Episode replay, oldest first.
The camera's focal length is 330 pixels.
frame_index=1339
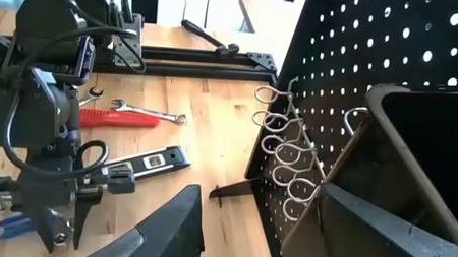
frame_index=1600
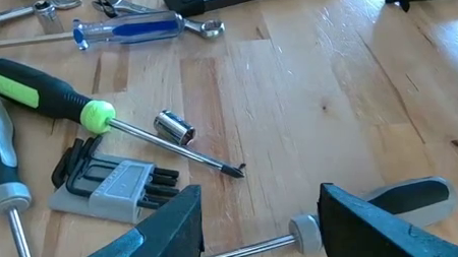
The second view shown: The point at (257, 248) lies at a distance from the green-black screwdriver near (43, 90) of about 17.9 centimeters.
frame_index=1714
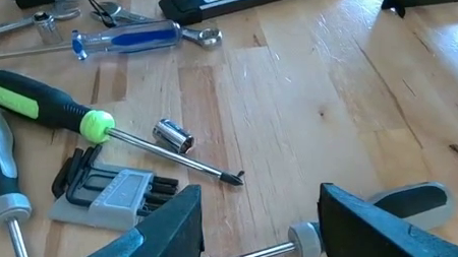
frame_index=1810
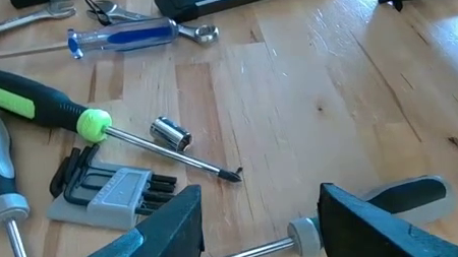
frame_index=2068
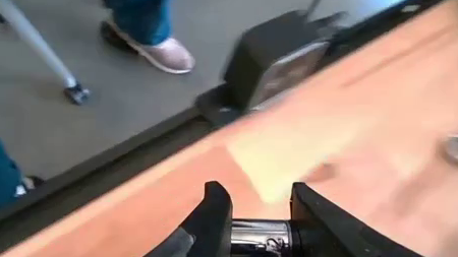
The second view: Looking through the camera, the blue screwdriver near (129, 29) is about 29.4 centimeters away.
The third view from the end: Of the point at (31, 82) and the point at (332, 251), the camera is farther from the point at (31, 82).
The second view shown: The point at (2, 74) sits 23.4 centimeters from the camera.
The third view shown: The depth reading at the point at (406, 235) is 6.7 centimeters.
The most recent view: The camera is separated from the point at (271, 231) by 9.2 centimeters.
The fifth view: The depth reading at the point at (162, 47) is 111.0 centimeters.
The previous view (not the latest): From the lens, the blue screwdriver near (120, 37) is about 29.5 centimeters away.
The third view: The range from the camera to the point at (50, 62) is 29.7 centimeters.
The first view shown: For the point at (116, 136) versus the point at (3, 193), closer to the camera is the point at (3, 193).
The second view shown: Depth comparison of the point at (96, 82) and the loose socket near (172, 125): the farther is the point at (96, 82).
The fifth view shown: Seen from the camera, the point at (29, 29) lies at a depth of 95.0 centimeters.
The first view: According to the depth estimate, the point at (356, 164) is 13.9 centimeters from the camera.
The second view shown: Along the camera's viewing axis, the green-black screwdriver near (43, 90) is 23.0 centimeters out.
